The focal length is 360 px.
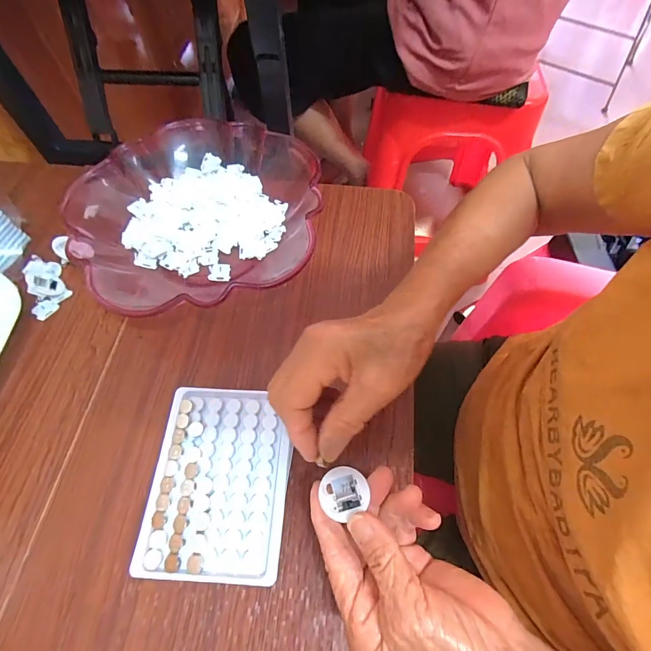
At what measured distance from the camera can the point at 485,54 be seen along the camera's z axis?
0.529 meters

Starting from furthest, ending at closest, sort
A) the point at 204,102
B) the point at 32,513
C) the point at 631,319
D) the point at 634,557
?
1. the point at 204,102
2. the point at 32,513
3. the point at 631,319
4. the point at 634,557

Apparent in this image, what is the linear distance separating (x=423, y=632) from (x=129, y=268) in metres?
0.370

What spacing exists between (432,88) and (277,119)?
0.881ft

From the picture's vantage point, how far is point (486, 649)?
0.584ft

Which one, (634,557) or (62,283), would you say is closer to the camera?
(634,557)

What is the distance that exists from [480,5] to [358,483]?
63.6cm

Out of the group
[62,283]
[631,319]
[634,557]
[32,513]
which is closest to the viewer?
[634,557]

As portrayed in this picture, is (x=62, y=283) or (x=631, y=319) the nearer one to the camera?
(x=631, y=319)

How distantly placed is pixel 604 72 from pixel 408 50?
6.768 ft

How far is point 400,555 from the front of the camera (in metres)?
0.205

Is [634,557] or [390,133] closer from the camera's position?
[634,557]

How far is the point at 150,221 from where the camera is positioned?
1.315ft

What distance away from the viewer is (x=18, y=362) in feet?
1.122

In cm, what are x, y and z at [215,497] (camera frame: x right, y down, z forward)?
(-8.0, 12.5, 26.3)

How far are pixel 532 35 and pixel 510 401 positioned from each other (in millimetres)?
556

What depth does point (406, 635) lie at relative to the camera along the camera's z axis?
180 mm

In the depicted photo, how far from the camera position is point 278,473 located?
0.274m

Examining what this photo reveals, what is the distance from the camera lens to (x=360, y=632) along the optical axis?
0.194 metres

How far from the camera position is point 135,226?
0.393 metres

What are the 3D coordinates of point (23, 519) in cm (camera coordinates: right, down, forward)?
(-23.7, 15.2, 28.4)

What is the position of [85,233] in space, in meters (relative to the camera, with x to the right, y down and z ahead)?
(-0.234, -0.089, 0.353)

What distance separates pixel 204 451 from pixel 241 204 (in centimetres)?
27.0
